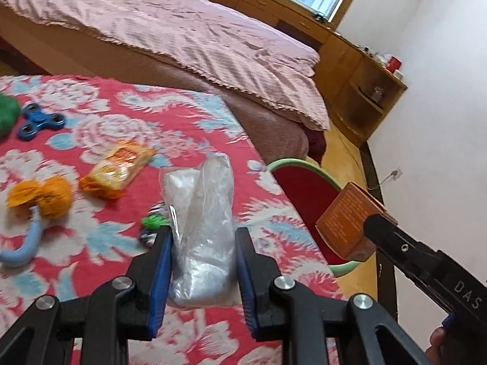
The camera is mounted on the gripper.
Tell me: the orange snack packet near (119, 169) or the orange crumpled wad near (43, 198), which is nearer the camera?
The orange crumpled wad
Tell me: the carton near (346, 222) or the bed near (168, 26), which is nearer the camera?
The carton
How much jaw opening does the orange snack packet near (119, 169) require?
4 cm
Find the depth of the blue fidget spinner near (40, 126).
29 cm
